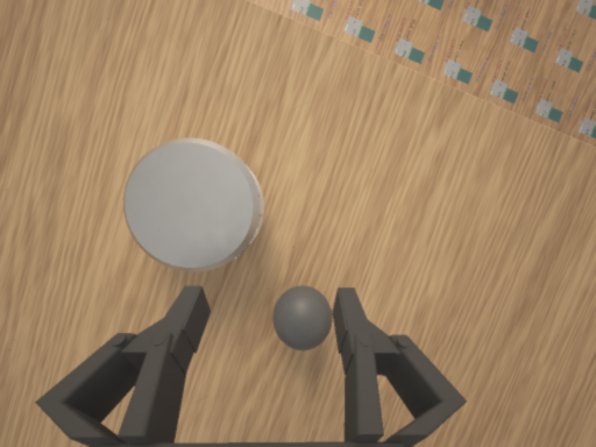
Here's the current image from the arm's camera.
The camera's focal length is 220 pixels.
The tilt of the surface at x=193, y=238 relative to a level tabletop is 0 deg.
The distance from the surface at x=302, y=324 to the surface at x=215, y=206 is 9.1 cm.
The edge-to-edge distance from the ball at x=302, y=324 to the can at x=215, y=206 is 4.2 cm.
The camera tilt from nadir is 5 deg.
